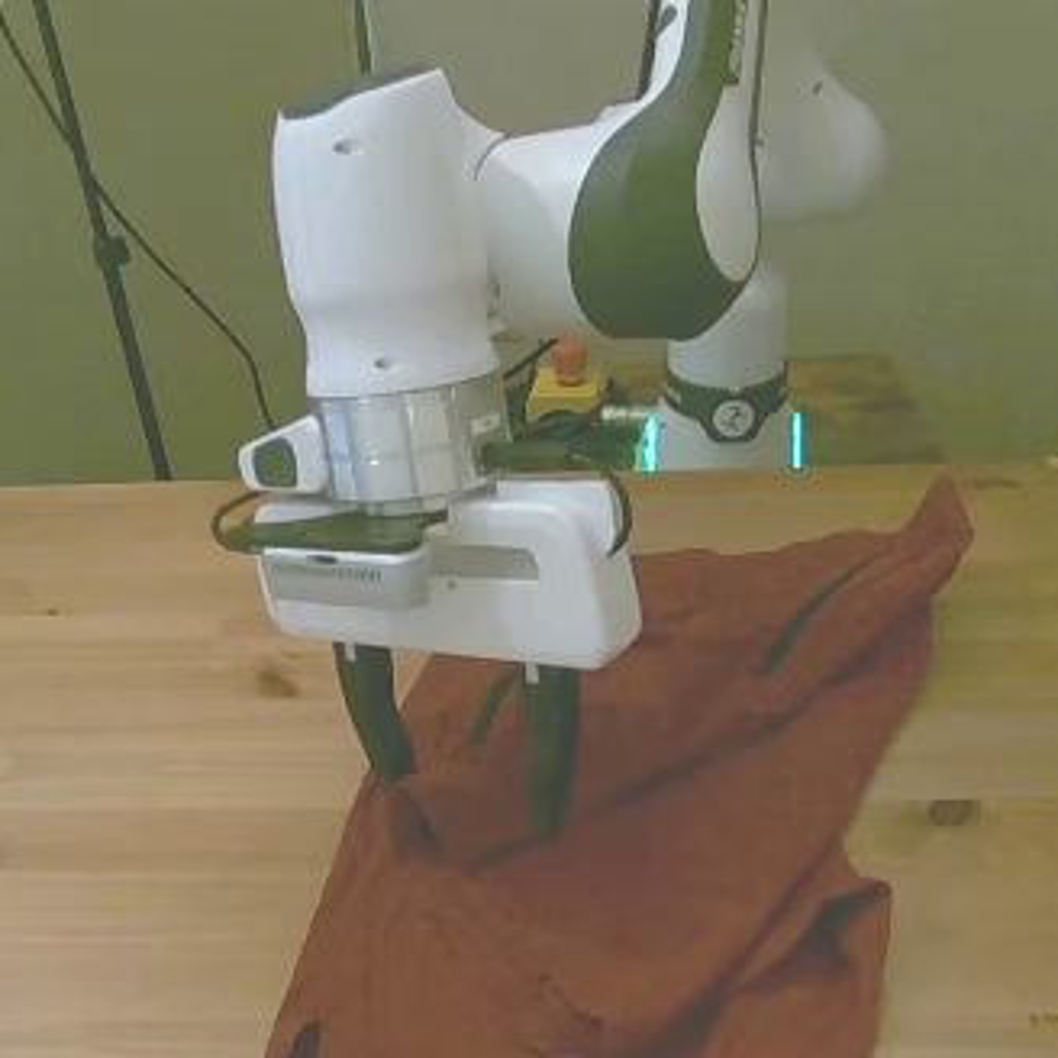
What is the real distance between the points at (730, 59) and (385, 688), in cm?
33.8
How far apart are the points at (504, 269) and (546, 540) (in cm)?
13.0
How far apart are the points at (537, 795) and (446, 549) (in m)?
0.123
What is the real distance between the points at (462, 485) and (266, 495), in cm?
11.6
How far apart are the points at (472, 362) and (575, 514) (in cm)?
8.0
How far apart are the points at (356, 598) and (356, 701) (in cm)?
6.3
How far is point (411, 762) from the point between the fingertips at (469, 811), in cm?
4.4
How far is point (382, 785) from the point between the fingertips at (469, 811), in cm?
4.9
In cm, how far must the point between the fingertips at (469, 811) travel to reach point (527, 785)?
5.6
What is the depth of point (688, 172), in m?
0.529
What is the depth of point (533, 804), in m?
0.595
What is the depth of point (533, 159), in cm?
56.8
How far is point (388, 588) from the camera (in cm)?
59.5
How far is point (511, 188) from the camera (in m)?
0.567
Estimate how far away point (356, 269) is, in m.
0.517
